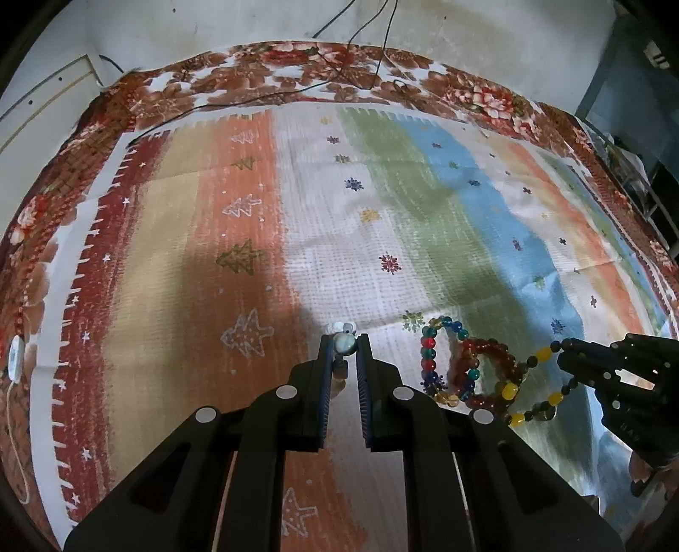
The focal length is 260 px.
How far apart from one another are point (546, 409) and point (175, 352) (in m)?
0.34

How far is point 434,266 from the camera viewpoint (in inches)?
9.79

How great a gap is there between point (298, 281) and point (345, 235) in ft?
0.22

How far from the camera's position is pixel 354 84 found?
508 millimetres

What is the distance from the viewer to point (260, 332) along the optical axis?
0.19 m

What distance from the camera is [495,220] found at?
0.30 metres

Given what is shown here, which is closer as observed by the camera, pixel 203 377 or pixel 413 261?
pixel 203 377

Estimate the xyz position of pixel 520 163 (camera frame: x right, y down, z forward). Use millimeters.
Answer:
(404, -268, 453)

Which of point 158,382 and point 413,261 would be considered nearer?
point 158,382

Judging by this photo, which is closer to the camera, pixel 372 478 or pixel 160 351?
pixel 372 478

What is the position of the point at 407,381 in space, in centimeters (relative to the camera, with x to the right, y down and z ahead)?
(4.8, 7.6, 18.4)

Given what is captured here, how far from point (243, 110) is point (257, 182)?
0.24 meters

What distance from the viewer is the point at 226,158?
294mm

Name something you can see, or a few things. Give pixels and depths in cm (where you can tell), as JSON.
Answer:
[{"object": "striped cloth", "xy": [382, 212], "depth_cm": 27.6}, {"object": "pale bead bracelet", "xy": [345, 344]}, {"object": "cord", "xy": [15, 353]}]

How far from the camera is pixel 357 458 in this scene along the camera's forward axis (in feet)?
0.48

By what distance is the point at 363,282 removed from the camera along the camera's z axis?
0.23 metres

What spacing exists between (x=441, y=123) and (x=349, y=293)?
1.590 ft

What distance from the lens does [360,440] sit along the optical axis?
0.507 ft
